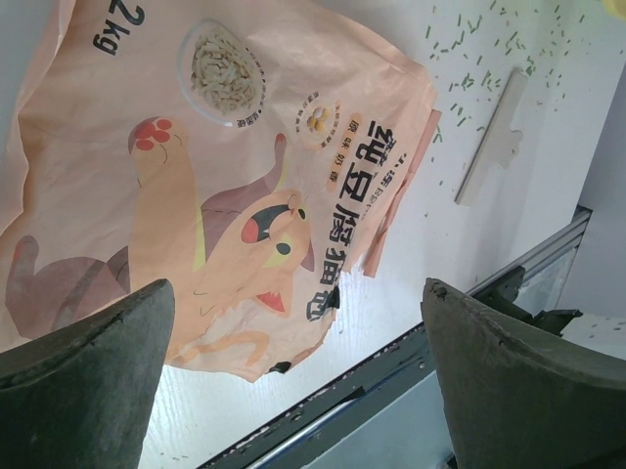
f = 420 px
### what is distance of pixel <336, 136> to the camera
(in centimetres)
28.0 centimetres

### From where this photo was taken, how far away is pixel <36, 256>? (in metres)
0.197 metres

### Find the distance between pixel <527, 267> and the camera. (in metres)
0.691 metres

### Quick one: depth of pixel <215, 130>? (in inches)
8.3 inches

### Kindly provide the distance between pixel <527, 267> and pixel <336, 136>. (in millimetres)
542 millimetres

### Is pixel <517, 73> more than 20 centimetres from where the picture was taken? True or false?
true

